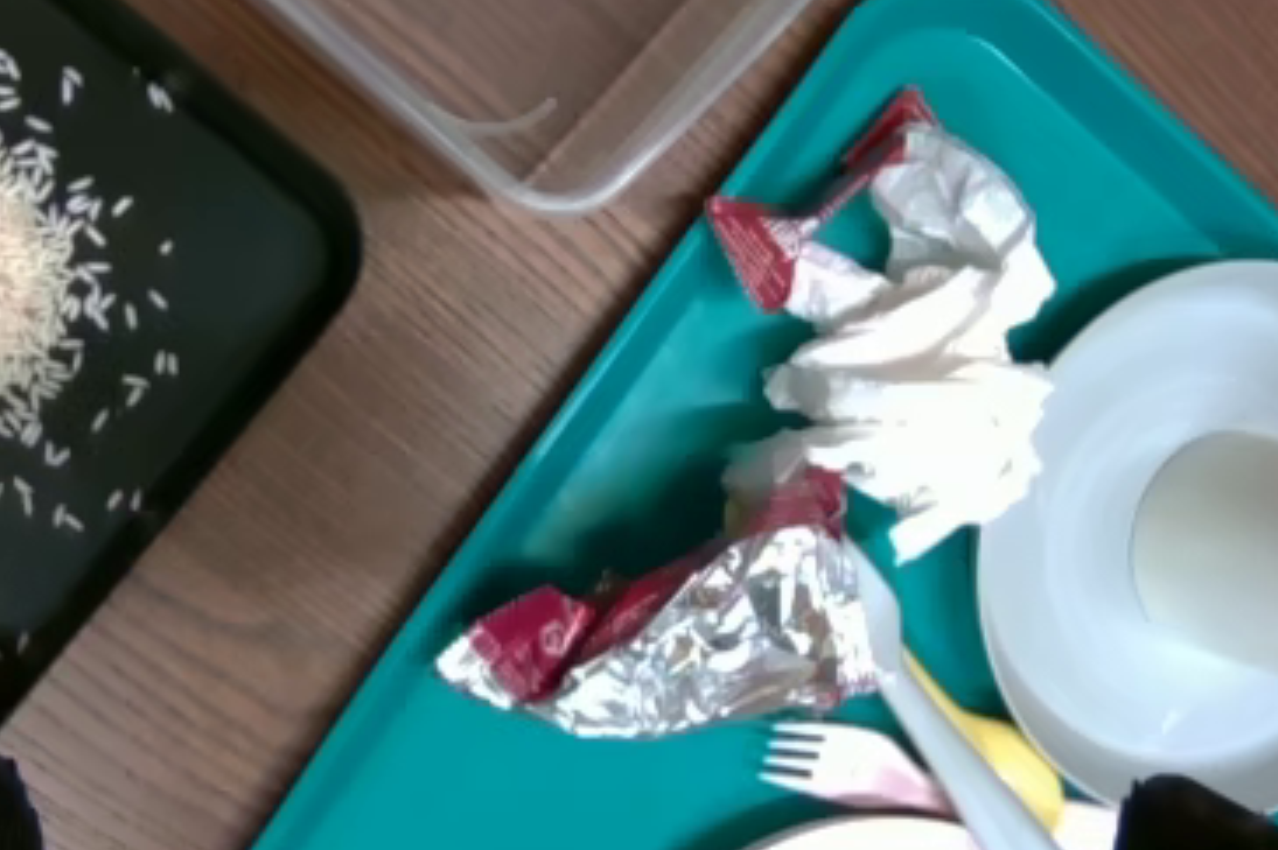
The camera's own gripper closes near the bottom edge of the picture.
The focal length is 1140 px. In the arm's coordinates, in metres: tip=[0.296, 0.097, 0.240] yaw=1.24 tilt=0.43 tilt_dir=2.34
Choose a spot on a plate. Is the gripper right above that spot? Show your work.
Plate: pixel (1248, 344)
Spot straight below the gripper: (404, 464)
Offset right in the picture ≈ 0.277 m
Offset up in the picture ≈ 0.039 m
Picture right, in the arm's axes = (cos(yaw), sin(yaw)) = (cos(1.24), sin(1.24)) = (0.325, 0.946)
Picture up, in the arm's axes = (-sin(yaw), cos(yaw)) = (-0.946, 0.325)
Move = offset right × picture right + offset up × picture up = 0.277 × (0.325, 0.946) + 0.039 × (-0.946, 0.325) = (0.053, 0.275) m
Target = tip + move = (0.296, 0.097) + (0.053, 0.275) = (0.349, 0.372) m
Length of the move = √(0.053² + 0.275²) = 0.280 m
Lined up (within 0.02 m)? 0.280 ≥ 0.02, so no
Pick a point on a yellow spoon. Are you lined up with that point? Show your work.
Yellow spoon: pixel (999, 743)
Spot straight below the gripper: (404, 464)
Offset right in the picture ≈ 0.186 m
Offset up in the picture ≈ -0.088 m
Picture right, in the arm's axes = (cos(yaw), sin(yaw)) = (cos(1.24), sin(1.24)) = (0.325, 0.946)
Picture up, in the arm's axes = (-sin(yaw), cos(yaw)) = (-0.946, 0.325)
Move = offset right × picture right + offset up × picture up = 0.186 × (0.325, 0.946) + (-0.088) × (-0.946, 0.325) = (0.144, 0.147) m
Target = tip + move = (0.296, 0.097) + (0.144, 0.147) = (0.440, 0.244) m
Length of the move = √(0.144² + 0.147²) = 0.206 m
Lined up (within 0.02 m)? 0.206 ≥ 0.02, so no
